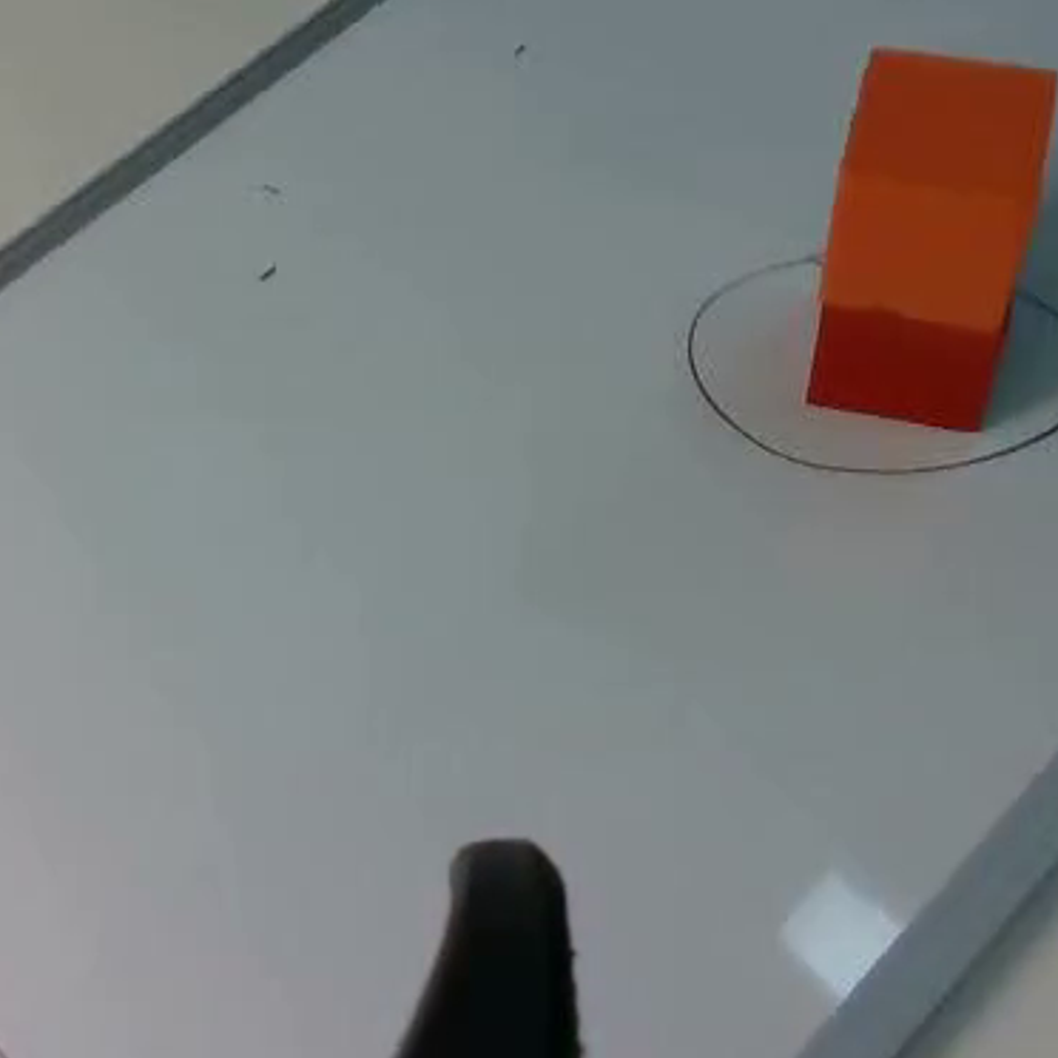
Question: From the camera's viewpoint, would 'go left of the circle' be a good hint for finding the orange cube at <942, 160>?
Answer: no

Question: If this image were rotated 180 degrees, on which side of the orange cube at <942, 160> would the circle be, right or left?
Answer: right

